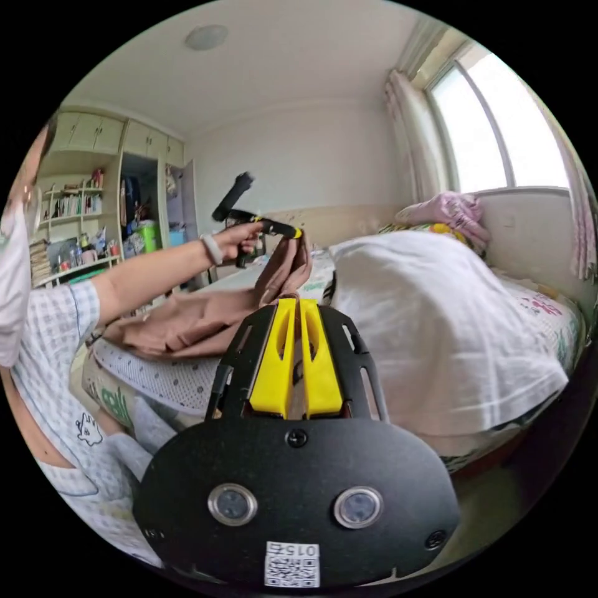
Compute the depth of point (235, 152) in camera coordinates. I need it in meters.
=> 2.09 m
Estimate the distance that separates point (308, 207) and point (235, 152). I need it in meters.
=> 1.54 m
What's the length of the vector from point (161, 402) to point (184, 205) in meters?
=> 3.32 m
